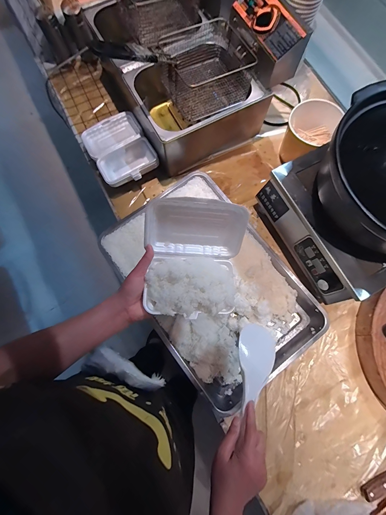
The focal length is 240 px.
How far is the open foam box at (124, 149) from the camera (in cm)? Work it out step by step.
Edge pixels: (103, 120), (138, 180)
Physical span: about 21.9 cm
Apparent span = sqrt((138 - 103)^2 + (180 - 120)^2) = 69 px
Distance = focal length * physical span / apparent span = 240 * 21.9 / 69 = 76.2 cm
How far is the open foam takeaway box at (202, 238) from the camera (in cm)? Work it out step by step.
Edge pixels: (144, 235), (244, 235)
Physical span: about 18.3 cm
Apparent span = 244 - 144 = 100 px
Distance = focal length * physical span / apparent span = 240 * 18.3 / 100 = 43.9 cm
